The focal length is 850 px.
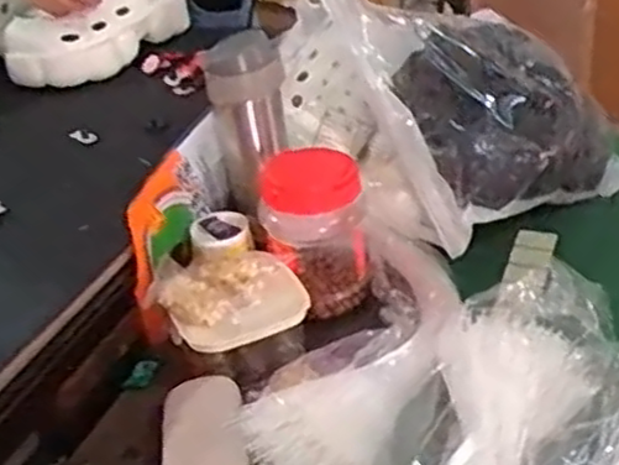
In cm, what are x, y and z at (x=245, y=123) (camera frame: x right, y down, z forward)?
(-5.9, -10.1, 78.3)

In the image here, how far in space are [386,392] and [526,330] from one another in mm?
129

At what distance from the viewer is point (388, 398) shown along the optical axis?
645mm

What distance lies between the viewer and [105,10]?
102.9cm

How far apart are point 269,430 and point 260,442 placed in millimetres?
10

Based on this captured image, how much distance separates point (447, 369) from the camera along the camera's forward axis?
653 millimetres

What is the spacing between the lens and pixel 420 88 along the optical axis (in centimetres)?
79.9

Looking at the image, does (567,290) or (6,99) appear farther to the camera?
(6,99)

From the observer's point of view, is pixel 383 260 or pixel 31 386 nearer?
pixel 31 386

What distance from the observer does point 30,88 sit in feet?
3.32

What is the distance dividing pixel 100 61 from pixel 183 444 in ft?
1.98

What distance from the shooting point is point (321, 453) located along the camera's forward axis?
602mm

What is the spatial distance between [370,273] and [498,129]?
0.586 ft

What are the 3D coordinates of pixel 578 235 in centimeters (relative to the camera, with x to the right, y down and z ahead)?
(27.9, 0.3, 88.0)

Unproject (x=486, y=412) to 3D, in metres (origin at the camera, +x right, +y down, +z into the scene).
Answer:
(0.127, 0.129, 0.612)

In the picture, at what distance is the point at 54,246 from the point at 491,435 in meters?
0.38

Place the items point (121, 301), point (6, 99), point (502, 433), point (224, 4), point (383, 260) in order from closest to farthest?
point (502, 433)
point (121, 301)
point (383, 260)
point (6, 99)
point (224, 4)

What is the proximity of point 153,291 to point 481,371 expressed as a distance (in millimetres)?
267

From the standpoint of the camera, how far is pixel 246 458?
0.60m

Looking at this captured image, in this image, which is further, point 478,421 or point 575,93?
point 575,93

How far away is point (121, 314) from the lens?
2.318 feet

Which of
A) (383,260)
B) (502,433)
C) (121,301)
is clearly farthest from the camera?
(383,260)

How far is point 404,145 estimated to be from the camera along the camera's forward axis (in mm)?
825
